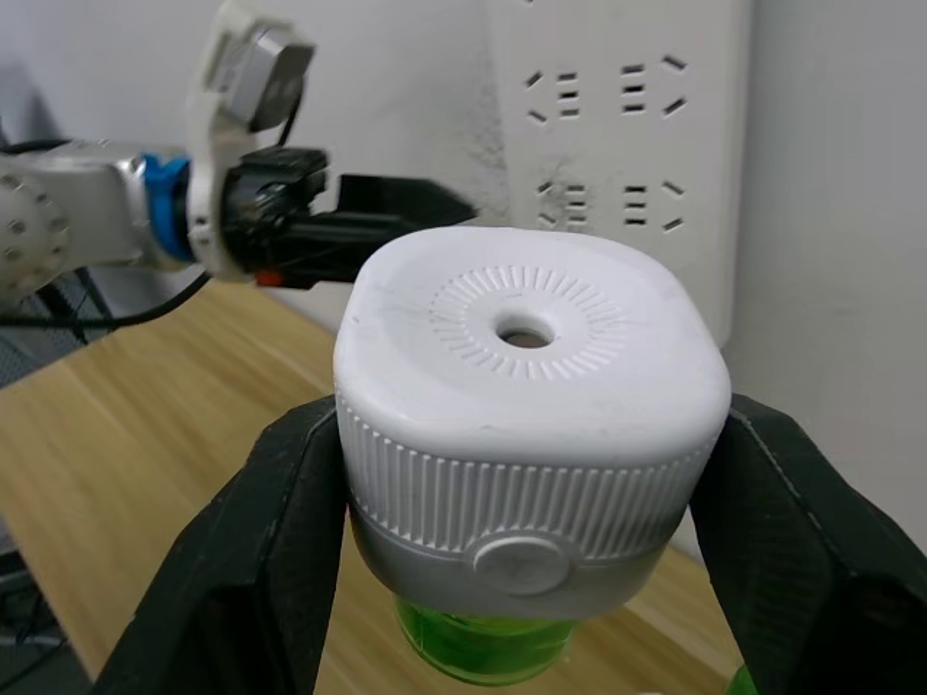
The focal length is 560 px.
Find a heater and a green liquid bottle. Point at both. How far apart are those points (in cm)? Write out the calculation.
Heater: pixel (529, 364), depth ~ 7.8 cm
Green liquid bottle: pixel (485, 649), depth ~ 10.0 cm
Offset in the image plane ~ 5.2 cm
Depth offset = 10.0 - 7.8 = 2.2 cm
Total distance = sqrt(offset in the image plane**2 + depth offset**2) = sqrt(5.2**2 + 2.2**2) = 5.6 cm
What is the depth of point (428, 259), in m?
0.102
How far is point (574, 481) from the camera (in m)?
0.070
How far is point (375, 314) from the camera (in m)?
0.084
